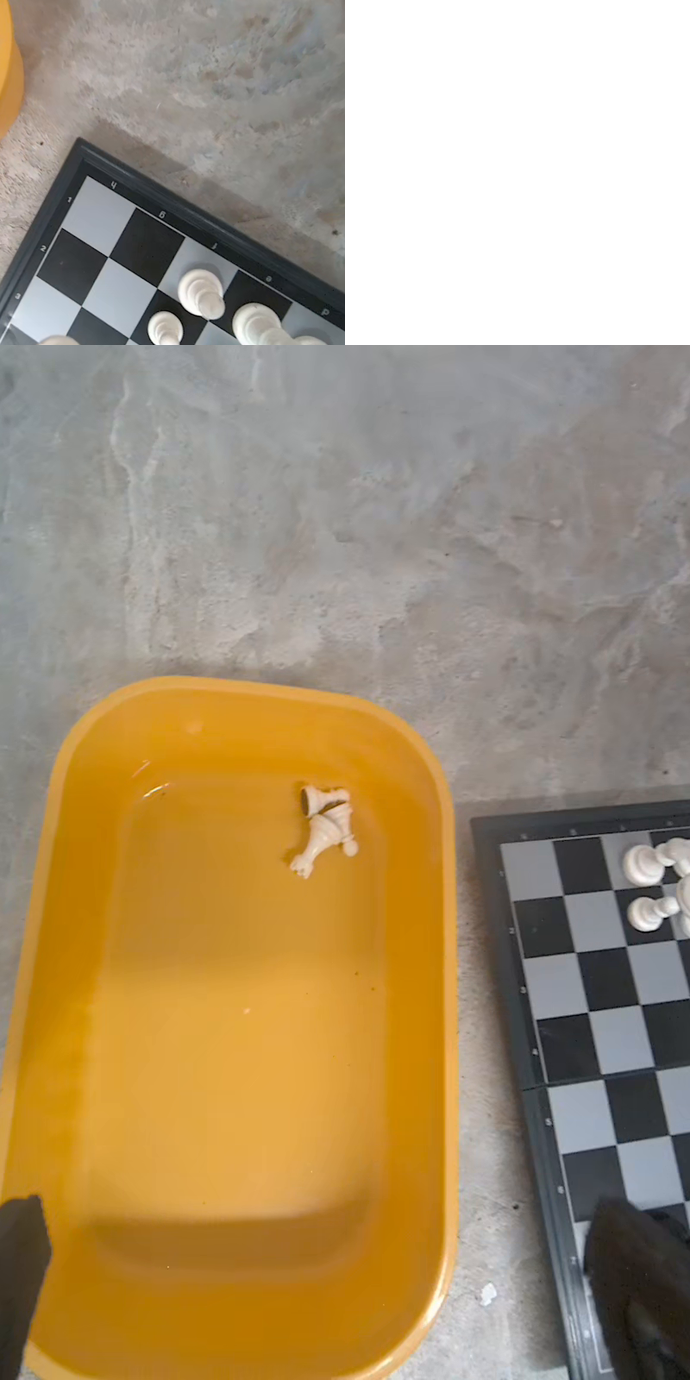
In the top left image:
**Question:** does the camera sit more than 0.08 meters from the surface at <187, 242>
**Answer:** Yep.

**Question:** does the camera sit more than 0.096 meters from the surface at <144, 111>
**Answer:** Yep.

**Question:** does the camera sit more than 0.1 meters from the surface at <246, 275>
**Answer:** Yep.

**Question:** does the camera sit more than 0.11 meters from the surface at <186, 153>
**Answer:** Yep.

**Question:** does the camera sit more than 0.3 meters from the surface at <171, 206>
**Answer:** Nope.

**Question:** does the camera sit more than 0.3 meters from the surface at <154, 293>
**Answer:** Nope.

